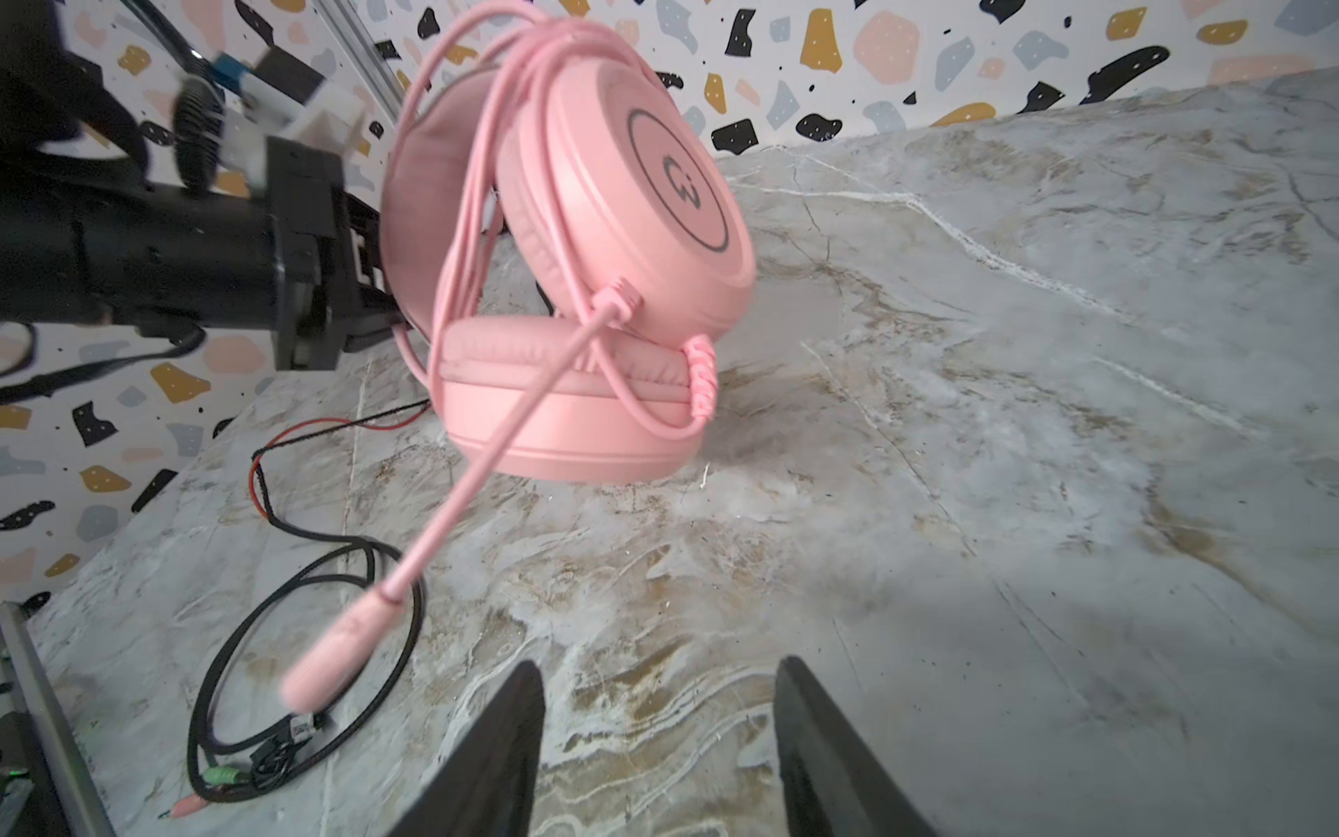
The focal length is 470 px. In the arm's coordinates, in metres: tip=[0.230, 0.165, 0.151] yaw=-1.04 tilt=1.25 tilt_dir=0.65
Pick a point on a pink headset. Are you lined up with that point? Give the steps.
Pink headset: at (579, 396)
Spot straight below the gripper: (772, 787)
Offset right in the image ≈ -0.017 m
Offset up in the image ≈ 0.068 m
Image right, in the arm's axes = (cos(yaw), sin(yaw)) = (cos(-1.04), sin(-1.04)) = (0.506, -0.862)
Image up, in the arm's axes = (-sin(yaw), cos(yaw)) = (0.862, 0.506)
Move = offset right × image right + offset up × image up = -0.017 × (0.506, -0.862) + 0.068 × (0.862, 0.506) = (0.050, 0.049) m
New position = tip + move = (0.230, 0.165) + (0.050, 0.049) = (0.280, 0.214) m
Length of the move = √(0.050² + 0.049²) = 0.070 m
Lined up (within 0.02 m)? 0.070 ≥ 0.02, so no
